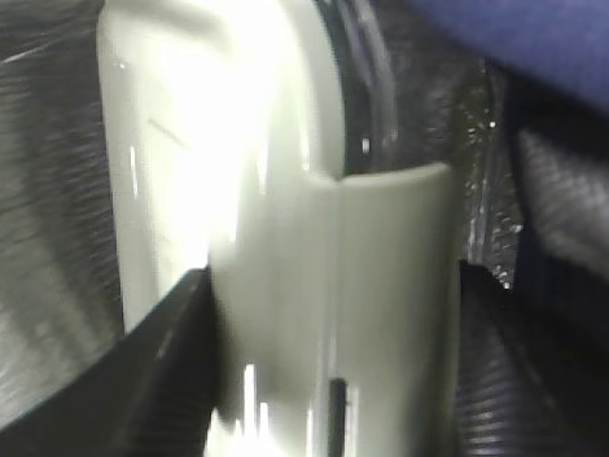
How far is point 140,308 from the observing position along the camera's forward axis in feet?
0.515

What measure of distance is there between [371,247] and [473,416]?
4.1 cm

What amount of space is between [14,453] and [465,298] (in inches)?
2.69

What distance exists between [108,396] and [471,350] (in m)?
0.057

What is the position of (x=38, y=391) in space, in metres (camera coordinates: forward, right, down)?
(0.179, -0.070, 0.043)

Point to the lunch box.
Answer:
[262,149]

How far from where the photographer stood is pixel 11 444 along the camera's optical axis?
71 mm

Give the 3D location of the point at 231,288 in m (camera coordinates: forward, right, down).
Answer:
(0.103, -0.012, 0.009)

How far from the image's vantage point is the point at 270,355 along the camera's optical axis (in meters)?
0.099

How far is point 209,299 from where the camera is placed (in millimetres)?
109

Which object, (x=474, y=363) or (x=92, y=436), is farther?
(x=474, y=363)

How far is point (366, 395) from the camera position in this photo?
0.302 feet

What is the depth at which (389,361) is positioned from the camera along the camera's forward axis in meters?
0.090

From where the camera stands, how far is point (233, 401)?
0.364 ft

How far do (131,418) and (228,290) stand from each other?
1.27 inches

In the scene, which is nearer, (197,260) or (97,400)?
(97,400)

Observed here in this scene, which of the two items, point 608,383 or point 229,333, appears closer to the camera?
point 608,383

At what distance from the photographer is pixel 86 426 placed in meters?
0.074
